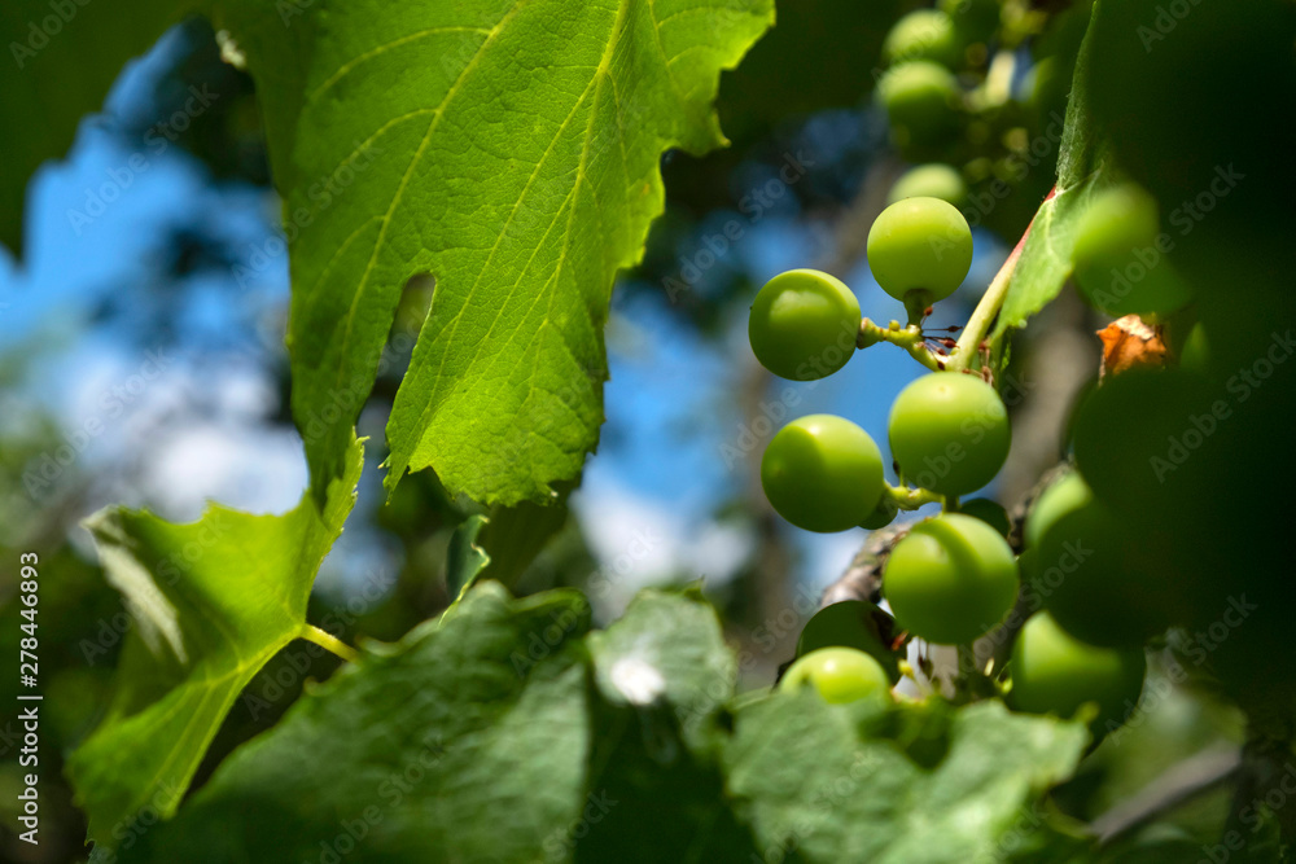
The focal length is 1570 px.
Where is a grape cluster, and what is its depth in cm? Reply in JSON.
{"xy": [944, 469], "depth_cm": 15.7}
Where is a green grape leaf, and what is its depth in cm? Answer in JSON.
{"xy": [193, 639], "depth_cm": 18.4}
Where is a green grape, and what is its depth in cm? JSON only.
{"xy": [1102, 579], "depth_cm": 14.5}
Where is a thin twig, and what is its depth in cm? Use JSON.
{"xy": [1169, 792], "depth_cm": 26.7}
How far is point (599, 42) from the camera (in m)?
0.20
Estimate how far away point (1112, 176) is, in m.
0.15
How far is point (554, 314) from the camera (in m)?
0.21
